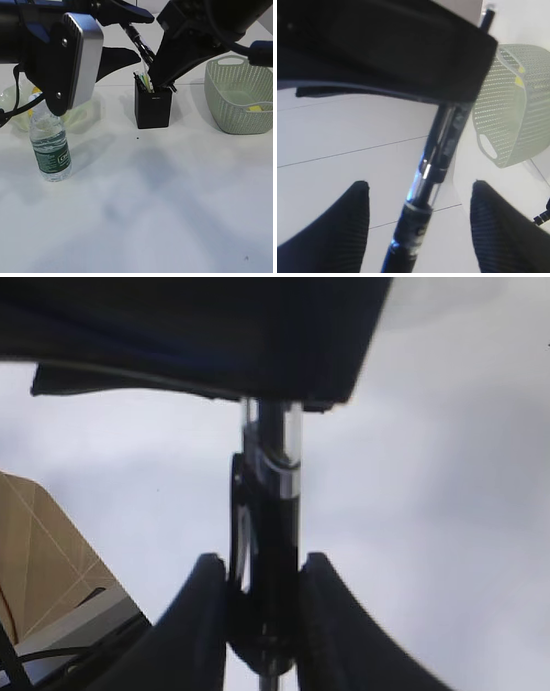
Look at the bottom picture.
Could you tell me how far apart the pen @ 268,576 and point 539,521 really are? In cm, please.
30.6 centimetres
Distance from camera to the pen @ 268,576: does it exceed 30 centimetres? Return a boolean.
false
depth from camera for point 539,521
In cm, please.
36.2 centimetres
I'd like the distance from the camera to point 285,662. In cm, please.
11.6 centimetres
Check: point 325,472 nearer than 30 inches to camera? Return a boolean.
true
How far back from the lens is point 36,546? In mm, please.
1358 millimetres
